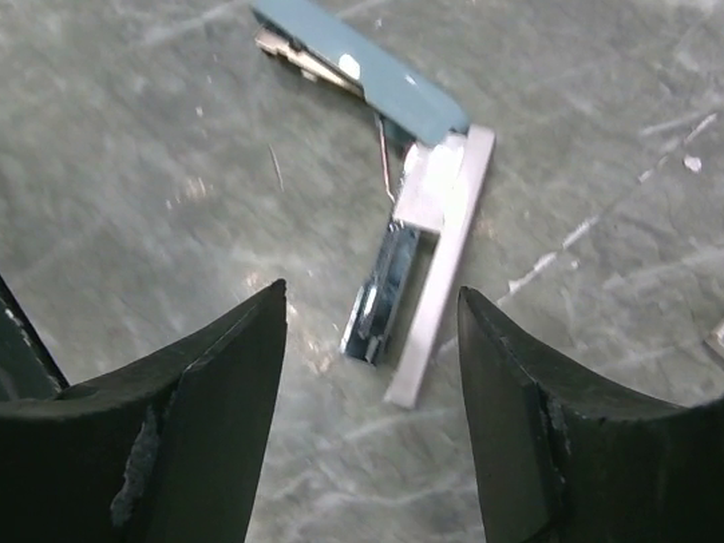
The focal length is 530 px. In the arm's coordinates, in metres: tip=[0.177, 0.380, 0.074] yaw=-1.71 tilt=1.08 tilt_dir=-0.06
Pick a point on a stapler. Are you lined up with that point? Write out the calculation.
Stapler: pixel (419, 118)
Going straight down, the gripper lands at: (398, 310)
Error right in the picture: about 0.012 m
Error up in the picture: about 0.069 m
Picture right, in the arm's axes = (cos(yaw), sin(yaw)) = (cos(-1.71), sin(-1.71)) = (-0.139, -0.990)
Picture up, in the arm's axes = (-sin(yaw), cos(yaw)) = (0.990, -0.139)
Move = error right * picture right + error up * picture up = 0.012 * (-0.139, -0.990) + 0.069 * (0.990, -0.139) = (0.067, -0.021) m
New position = tip + move = (0.177, 0.380) + (0.067, -0.021) = (0.244, 0.359) m
Length of the move = sqrt(0.067^2 + (-0.021)^2) = 0.070 m
Lined up (within 0.02 m)? 0.070 >= 0.02, so no
